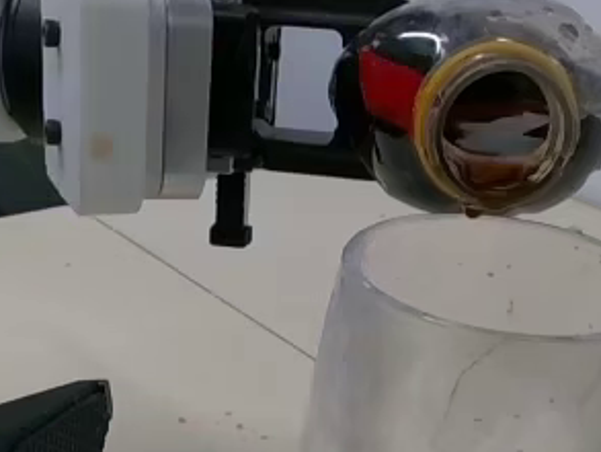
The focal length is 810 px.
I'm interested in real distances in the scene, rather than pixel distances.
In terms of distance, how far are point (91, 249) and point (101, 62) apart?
1.380 ft

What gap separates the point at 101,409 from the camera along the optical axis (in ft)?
0.316

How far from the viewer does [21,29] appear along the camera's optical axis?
21.2cm

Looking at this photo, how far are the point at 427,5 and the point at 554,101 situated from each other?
0.122 ft

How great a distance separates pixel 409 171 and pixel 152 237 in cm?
44.3

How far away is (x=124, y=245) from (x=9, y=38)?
37.7 cm

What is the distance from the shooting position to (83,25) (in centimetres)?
16.6

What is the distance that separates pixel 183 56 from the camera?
6.97 inches

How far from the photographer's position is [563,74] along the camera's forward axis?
0.490 feet

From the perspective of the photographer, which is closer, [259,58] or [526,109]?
[526,109]

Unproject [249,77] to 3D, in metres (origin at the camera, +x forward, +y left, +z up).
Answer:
(0.204, 0.012, 0.036)

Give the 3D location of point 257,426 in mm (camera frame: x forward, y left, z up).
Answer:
(379, 20, -96)

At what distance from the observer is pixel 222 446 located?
363 mm

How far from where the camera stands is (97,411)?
95mm

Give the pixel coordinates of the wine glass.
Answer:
(483,450)

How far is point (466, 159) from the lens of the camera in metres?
0.160
